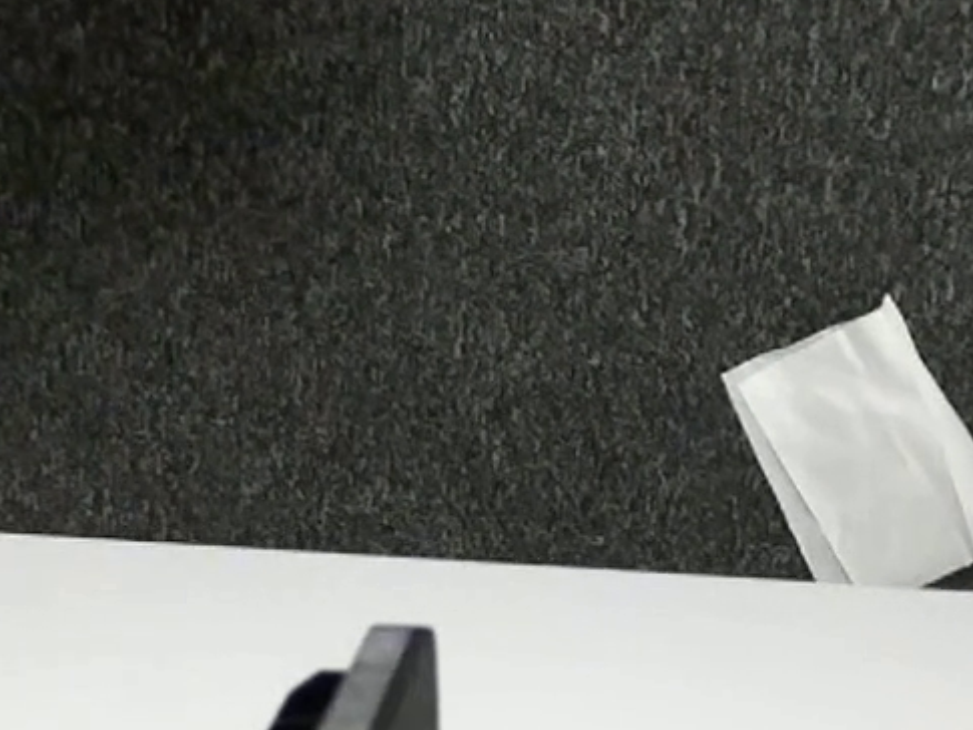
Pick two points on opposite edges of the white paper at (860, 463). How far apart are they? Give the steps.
Actual span ≈ 13.8 cm
Endpoints: (779, 502), (959, 417)
Span in pixels = √((959 - 779)² + (502 - 417)²) = 199 px
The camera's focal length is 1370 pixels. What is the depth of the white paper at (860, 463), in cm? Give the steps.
Depth = focal length × actual span / span in pixels = 1370 × 13.8 / 199 = 95.0 cm
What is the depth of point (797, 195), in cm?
94.2
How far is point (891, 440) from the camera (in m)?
0.958
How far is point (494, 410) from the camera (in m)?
0.964
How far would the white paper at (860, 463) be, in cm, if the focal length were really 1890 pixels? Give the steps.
Depth = focal length × actual span / span in pixels = 1890 × 13.8 / 199 = 131.1 cm
